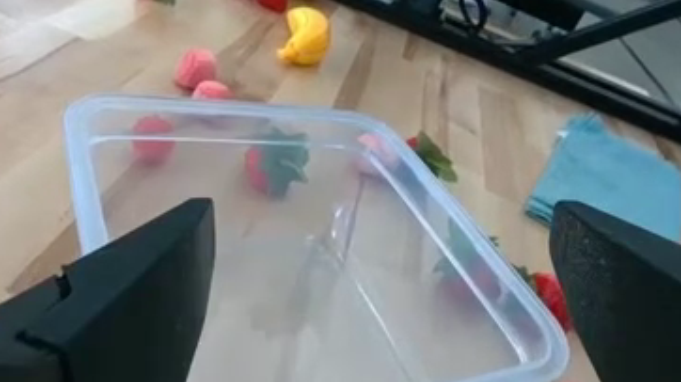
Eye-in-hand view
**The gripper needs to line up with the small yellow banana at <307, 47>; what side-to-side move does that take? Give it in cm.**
Left by 3.2 centimetres

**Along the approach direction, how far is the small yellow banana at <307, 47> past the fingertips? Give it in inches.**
17.2 inches

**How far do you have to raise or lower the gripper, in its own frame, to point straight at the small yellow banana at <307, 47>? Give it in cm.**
Down by 7.1 centimetres

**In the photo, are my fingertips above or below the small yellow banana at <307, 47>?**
Below

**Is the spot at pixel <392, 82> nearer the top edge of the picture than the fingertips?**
Yes

